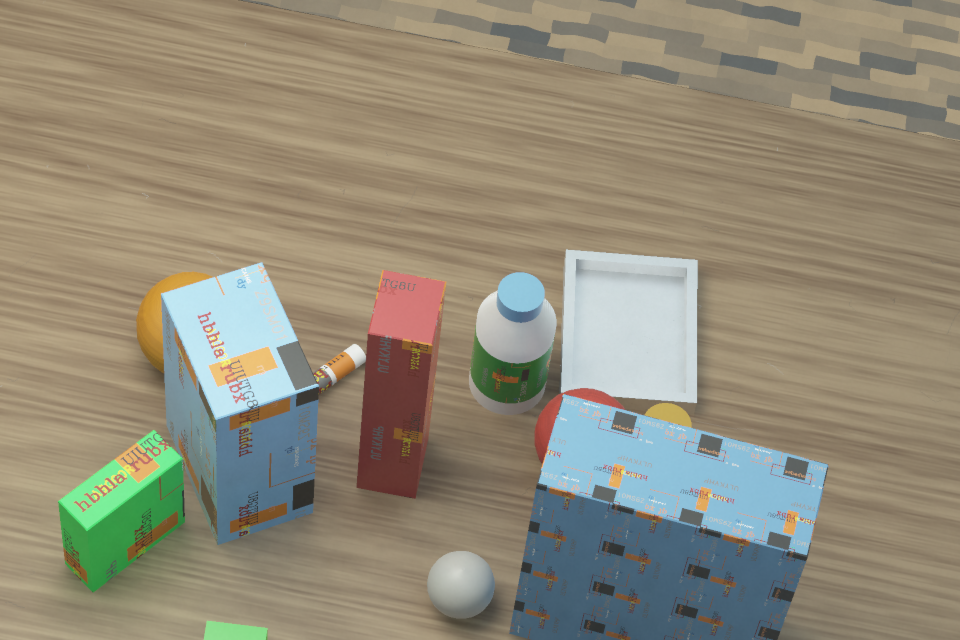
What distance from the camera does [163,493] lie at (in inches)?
68.63

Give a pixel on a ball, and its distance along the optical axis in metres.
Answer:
(461, 584), 1.745 metres

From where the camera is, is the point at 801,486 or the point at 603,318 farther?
the point at 603,318

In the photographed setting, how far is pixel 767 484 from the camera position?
162.0 centimetres

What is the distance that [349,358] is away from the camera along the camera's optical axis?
73.17 inches

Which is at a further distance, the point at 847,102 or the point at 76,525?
the point at 847,102

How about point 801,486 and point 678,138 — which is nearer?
point 801,486

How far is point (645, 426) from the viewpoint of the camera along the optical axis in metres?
1.64

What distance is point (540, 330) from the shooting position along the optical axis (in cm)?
179.5

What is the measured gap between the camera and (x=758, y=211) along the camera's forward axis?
196.5 centimetres

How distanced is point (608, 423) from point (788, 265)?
352mm

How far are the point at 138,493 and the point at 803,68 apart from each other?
1470 millimetres

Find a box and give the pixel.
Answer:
(399, 382)

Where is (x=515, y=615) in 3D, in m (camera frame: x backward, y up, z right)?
(-1.750, -0.185, 0.022)

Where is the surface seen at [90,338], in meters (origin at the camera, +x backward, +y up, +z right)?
(-1.869, -0.012, -0.260)

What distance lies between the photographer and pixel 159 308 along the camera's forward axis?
5.948 ft

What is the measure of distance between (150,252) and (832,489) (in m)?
0.49

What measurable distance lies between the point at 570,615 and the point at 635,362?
0.22 m

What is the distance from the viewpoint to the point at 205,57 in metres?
2.00
